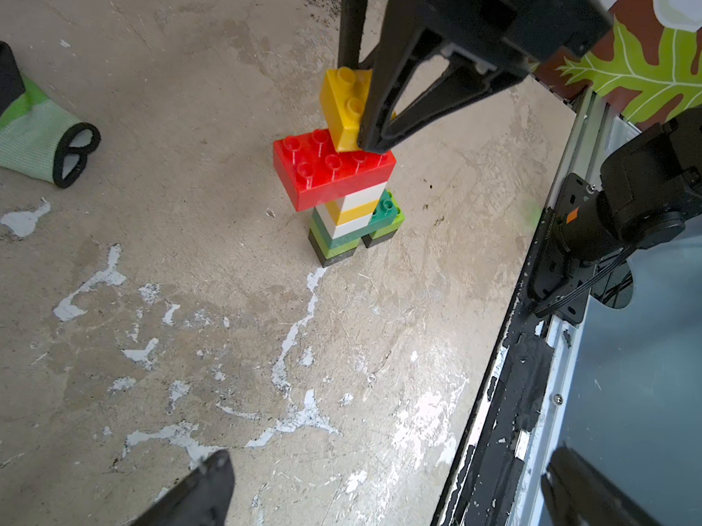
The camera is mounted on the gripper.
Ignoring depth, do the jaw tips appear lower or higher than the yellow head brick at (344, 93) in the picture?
In the picture, the jaw tips appear lower than the yellow head brick at (344, 93).
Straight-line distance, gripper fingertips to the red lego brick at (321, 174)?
approx 139 mm
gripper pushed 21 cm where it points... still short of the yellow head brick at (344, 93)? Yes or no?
no
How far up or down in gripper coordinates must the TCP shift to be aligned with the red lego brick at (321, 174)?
You'd move 58 mm up.
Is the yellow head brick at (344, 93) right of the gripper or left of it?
Left, that's it.
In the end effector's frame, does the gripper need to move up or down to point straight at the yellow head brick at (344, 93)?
It's up in the gripper's frame.
